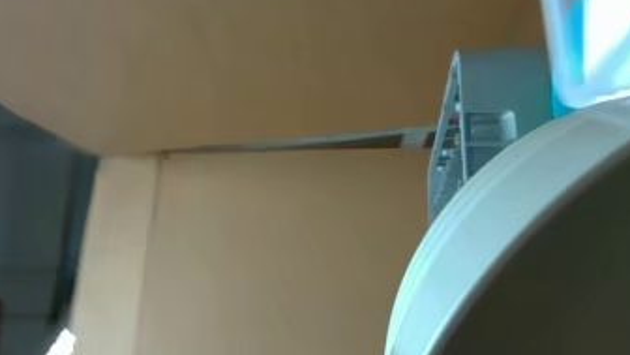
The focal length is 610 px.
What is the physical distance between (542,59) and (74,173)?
11.241ft

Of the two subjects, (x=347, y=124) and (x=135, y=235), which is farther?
(x=135, y=235)

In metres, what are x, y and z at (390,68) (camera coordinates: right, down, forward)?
(0.110, -0.155, 0.870)

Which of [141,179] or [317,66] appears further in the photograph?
[141,179]

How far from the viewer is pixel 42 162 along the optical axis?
3425 millimetres

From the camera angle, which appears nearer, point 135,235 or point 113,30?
point 113,30

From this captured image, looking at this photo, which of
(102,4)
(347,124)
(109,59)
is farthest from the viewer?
(347,124)

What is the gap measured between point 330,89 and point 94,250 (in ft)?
2.175

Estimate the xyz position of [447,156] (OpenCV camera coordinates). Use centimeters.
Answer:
(19.0, -3.0, 85.8)

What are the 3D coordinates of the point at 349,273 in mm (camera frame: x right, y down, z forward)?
(71, 191, 1211)

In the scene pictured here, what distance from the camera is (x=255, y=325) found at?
120.0cm

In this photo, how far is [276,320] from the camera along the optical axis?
3.934 ft

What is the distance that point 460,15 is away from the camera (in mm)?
732

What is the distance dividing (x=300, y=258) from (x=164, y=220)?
30.0 cm

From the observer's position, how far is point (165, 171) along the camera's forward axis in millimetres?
1336

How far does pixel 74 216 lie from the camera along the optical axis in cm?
360.1

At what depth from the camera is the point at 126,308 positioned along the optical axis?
1251 millimetres

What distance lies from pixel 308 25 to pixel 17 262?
3036 millimetres

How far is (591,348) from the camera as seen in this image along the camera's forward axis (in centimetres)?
12.2

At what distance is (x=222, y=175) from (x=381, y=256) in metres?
0.379

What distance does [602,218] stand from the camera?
0.375 feet

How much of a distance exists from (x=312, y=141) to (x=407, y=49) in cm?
39.3

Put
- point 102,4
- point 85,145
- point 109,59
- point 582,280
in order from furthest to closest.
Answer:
point 85,145
point 109,59
point 102,4
point 582,280
